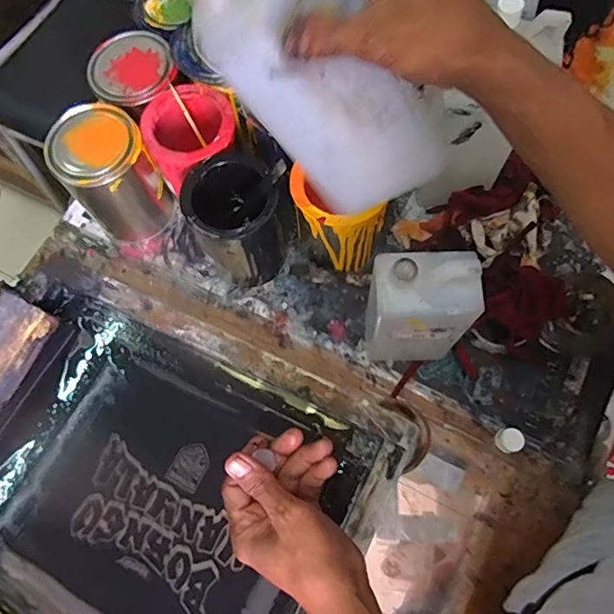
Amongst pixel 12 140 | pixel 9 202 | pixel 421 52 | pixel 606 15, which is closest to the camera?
pixel 421 52

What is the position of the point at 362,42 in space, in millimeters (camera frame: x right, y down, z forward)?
(31, -148, 274)

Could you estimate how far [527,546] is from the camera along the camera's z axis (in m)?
0.534

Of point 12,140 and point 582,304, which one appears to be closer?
point 582,304

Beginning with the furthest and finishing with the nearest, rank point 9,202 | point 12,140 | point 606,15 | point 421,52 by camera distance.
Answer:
1. point 9,202
2. point 12,140
3. point 606,15
4. point 421,52

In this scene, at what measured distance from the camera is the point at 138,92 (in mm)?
584

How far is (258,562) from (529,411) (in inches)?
14.91

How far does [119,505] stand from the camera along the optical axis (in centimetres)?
54.0

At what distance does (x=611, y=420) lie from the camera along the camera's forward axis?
1.106 meters

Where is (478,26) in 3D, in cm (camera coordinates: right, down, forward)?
(9.5, -15.6, 27.1)

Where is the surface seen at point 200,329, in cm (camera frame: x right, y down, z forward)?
(-12.3, 2.7, 56.6)

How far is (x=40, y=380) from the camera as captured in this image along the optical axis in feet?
1.928

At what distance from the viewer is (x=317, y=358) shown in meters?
0.613

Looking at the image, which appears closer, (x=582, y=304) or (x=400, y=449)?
(x=400, y=449)

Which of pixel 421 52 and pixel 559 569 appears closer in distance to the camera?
pixel 421 52

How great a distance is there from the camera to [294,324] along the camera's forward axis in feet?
2.049

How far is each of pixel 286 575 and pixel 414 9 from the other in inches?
14.30

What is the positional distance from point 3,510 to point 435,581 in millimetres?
486

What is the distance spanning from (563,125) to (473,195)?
34.9cm

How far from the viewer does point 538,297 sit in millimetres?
545

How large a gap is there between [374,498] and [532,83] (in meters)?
0.384

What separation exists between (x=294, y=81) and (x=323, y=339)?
35.9 centimetres

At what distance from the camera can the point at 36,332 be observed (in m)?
0.588
